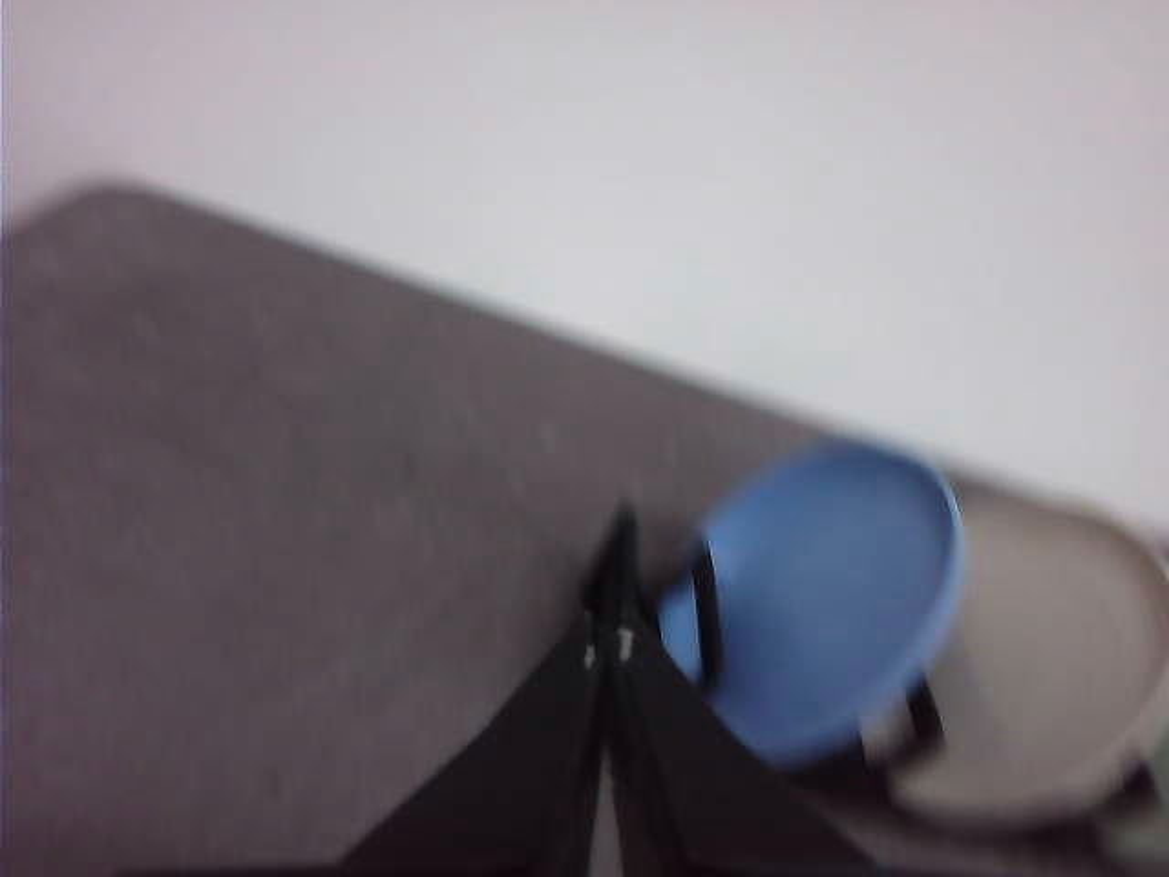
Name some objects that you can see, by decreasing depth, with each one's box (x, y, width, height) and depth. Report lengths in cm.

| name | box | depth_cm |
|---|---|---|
| blue plate | [659, 444, 304, 323] | 46.0 |
| beige plate | [893, 491, 276, 337] | 44.9 |

